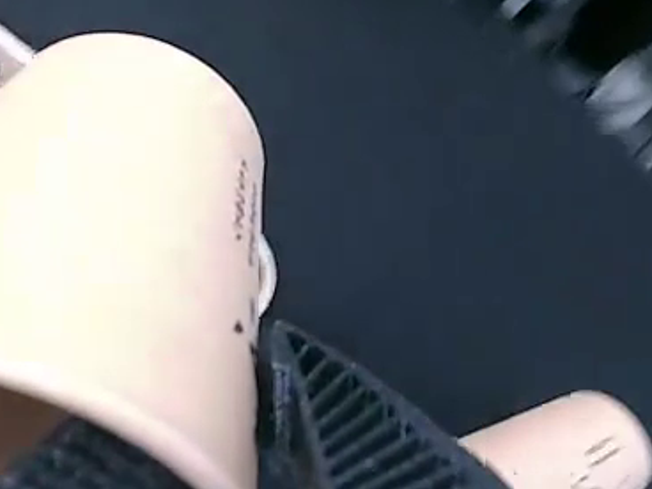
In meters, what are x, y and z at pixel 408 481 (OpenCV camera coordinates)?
(0.010, 0.028, 0.097)

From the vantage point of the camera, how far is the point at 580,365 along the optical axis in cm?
42.5

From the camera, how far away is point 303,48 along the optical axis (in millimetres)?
431

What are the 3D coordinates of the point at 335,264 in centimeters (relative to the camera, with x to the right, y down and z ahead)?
(0.5, 1.0, 39.8)

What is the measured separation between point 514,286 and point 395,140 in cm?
9.9

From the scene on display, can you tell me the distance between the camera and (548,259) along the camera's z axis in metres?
0.438

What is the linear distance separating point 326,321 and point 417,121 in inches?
4.95

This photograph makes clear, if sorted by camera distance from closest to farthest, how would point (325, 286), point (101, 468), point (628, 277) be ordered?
point (101, 468), point (325, 286), point (628, 277)

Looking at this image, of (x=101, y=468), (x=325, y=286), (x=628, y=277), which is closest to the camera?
(x=101, y=468)

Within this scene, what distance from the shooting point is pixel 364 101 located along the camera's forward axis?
43.2cm

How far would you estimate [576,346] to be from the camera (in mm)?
428

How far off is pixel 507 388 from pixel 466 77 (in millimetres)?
175

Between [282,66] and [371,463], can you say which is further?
[282,66]

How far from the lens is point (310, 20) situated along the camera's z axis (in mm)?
438

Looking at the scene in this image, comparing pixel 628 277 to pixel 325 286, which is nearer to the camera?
pixel 325 286

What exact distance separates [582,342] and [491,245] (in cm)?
6.9

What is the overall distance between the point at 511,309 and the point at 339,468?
33.7 cm

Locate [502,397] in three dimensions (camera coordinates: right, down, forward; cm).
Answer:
(8.7, 7.6, 40.6)

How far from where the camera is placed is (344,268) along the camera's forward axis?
399 millimetres

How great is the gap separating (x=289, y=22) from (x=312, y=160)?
82mm

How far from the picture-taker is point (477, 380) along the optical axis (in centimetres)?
40.4

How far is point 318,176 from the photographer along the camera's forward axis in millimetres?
410
